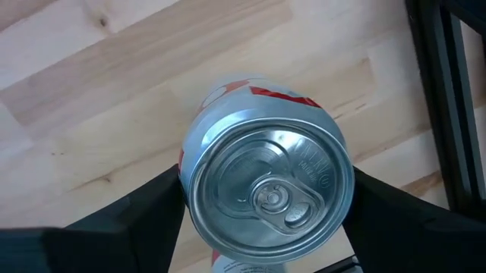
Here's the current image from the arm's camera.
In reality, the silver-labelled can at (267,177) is 6.3 centimeters wide.
